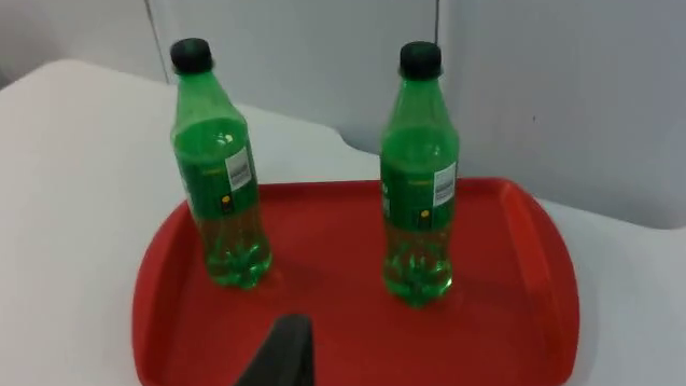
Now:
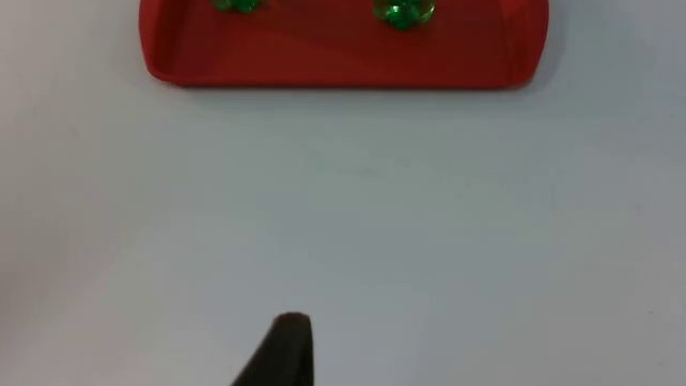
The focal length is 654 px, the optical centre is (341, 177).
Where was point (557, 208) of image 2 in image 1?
out of view
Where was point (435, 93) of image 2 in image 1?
out of view
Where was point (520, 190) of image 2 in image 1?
out of view
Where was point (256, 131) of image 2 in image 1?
out of view
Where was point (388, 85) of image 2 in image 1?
out of view
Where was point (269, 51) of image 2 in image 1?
hidden
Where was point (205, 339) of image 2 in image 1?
out of view
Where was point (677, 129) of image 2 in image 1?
out of view
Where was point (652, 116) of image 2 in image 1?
out of view
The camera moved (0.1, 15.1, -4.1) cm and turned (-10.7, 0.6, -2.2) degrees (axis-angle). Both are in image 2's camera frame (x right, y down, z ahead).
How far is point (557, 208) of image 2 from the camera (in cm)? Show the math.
Match in image 1: out of view, so can't triangulate
Depth by eye ≈ 49.7 cm
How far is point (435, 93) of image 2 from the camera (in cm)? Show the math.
Match in image 1: out of view, so can't triangulate
Depth by eye ≈ 58.4 cm
